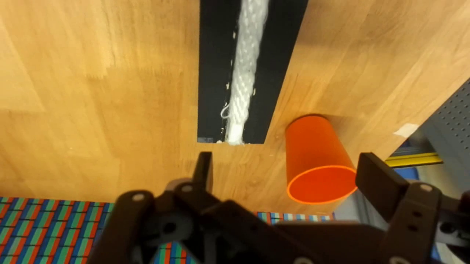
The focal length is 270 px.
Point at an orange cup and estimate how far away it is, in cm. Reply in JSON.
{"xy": [318, 164], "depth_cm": 26.2}
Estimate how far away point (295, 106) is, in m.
0.313
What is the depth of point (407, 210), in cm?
9.3
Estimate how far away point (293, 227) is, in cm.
9.1
